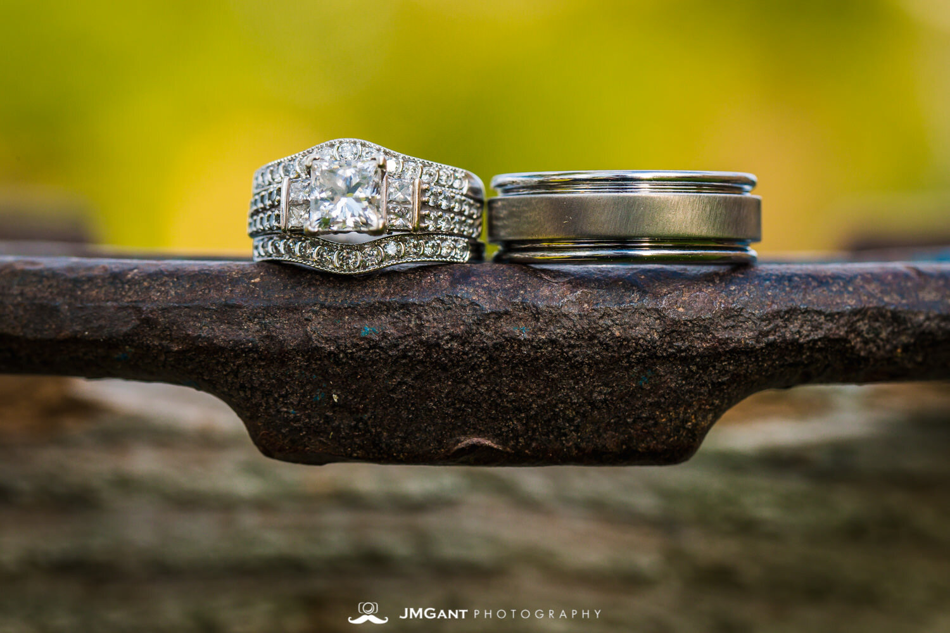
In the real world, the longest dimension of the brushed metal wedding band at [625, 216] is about 23 mm.
